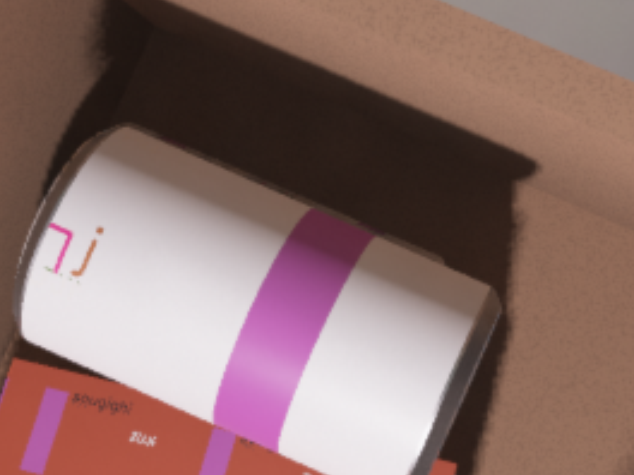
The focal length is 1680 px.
**Question:** What's the distance to the surface at column 44, row 315 from the camera position (inches)?
**Answer:** about 18.0 inches

**Question:** Which lies at the greater depth: the surface at column 462, row 221 or the can located at column 253, row 313?
**Answer:** the surface at column 462, row 221

**Question:** Tell me the distance between the surface at column 462, row 221 and the can located at column 253, row 313. Give it in inches.
**Answer:** about 6.8 inches

